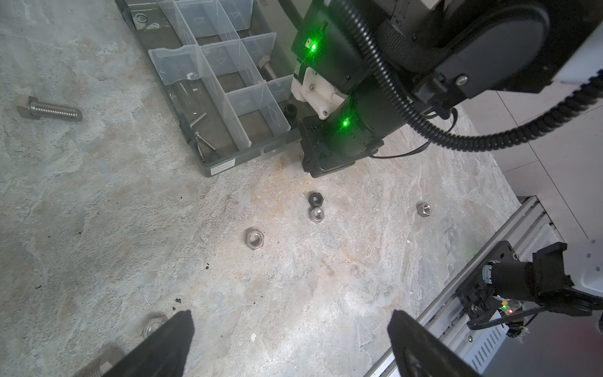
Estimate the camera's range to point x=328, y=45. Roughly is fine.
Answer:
~7 inches
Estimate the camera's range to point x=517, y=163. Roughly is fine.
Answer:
~22 inches
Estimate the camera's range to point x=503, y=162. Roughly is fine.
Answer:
~23 inches
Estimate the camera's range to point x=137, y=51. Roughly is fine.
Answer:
~12 inches
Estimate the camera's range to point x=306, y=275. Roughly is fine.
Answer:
~12 inches
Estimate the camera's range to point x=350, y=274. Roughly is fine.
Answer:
~13 inches
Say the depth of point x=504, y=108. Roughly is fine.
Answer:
~21 inches
